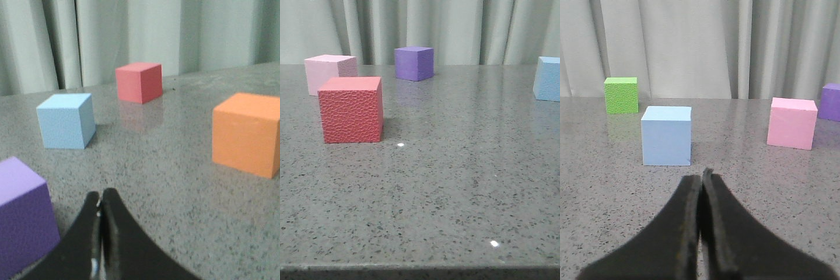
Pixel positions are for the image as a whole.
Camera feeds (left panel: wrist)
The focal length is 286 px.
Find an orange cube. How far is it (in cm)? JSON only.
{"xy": [249, 141], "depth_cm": 28.0}
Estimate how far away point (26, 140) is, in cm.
44.1
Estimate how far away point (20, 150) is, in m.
0.41
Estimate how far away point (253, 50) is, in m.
0.67
